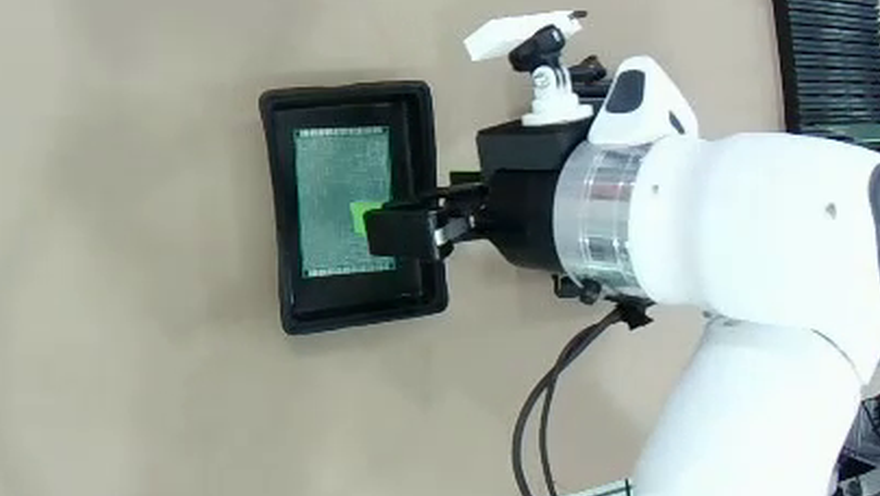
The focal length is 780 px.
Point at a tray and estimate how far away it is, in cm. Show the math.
Location: (287, 233)
Endpoints: (344, 85), (368, 323)
Apparent span = sqrt((368 - 344)**2 + (323 - 85)**2) = 239 px
Actual span ~ 18.9 cm
Distance = focal length * actual span / apparent span = 780 * 18.9 / 239 = 61.7 cm
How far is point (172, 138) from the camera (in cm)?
59.1
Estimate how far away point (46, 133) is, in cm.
56.2
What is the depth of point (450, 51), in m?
0.642
